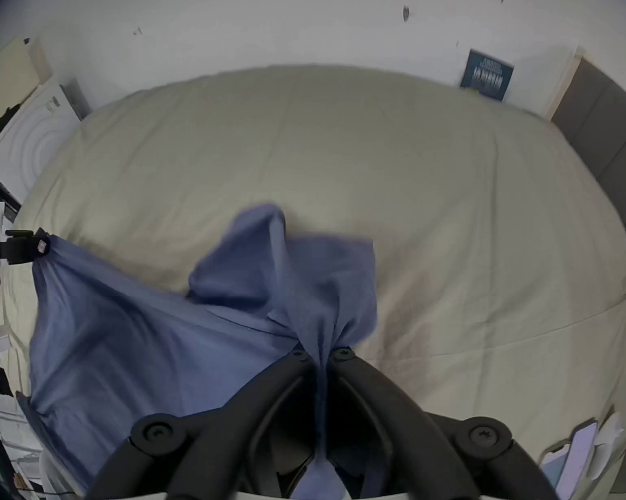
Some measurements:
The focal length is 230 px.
Which has more distance from the camera: the spot at pixel x=171, y=66 or the spot at pixel x=169, y=329?

the spot at pixel x=171, y=66

Determine whether the spot at pixel x=356, y=209 is positioned at a distance of less than 7.6 in from the camera.

no

Estimate the distance that separates the spot at pixel x=366, y=198 and the spot at pixel x=171, y=66. Use inches.

about 38.0 in

Camera-to-spot at pixel x=452, y=66 range? Use inches.

about 19.2 in

Camera-to-spot at pixel x=358, y=209 range? Use inches.

about 10.7 in

distance from camera to the spot at pixel x=366, y=198? Use inches.

about 11.0 in

How far apart, point to point, are the spot at pixel x=356, y=209 and the spot at pixel x=169, y=329? Use inches.

about 9.9 in

Need depth of the spot at pixel x=344, y=167 from the camera. Use inches.

about 12.1 in

